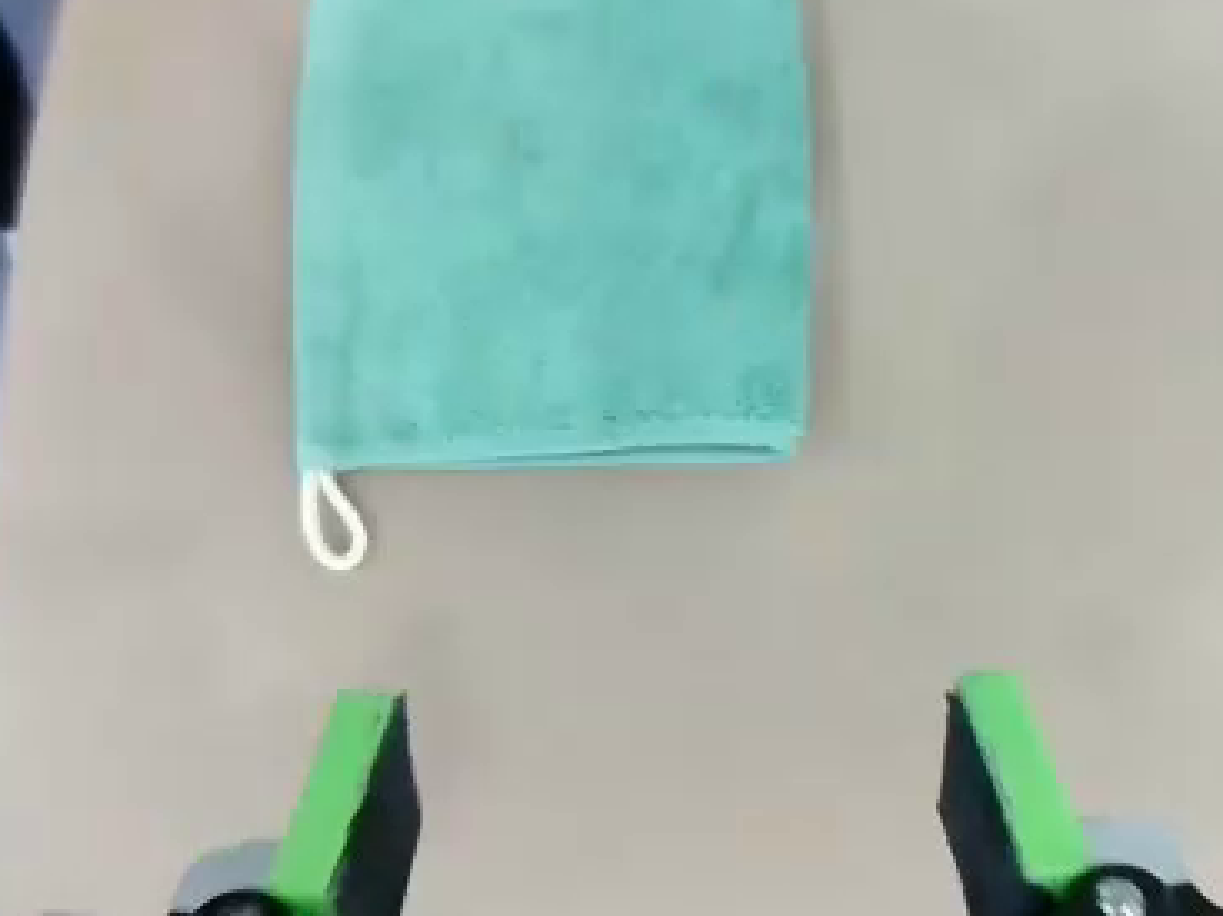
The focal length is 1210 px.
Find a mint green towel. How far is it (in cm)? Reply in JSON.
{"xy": [554, 201], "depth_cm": 39.7}
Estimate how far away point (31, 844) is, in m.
0.36
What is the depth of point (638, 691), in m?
0.37
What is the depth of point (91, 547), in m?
0.38
